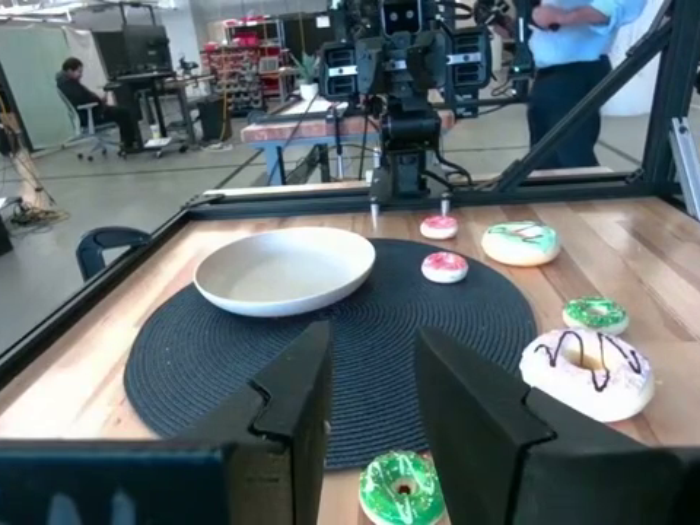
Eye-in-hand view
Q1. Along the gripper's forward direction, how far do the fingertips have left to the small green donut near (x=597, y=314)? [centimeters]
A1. 26.7 cm.

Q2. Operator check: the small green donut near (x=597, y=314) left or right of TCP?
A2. Right.

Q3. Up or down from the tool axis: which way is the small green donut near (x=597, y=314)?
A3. Down.

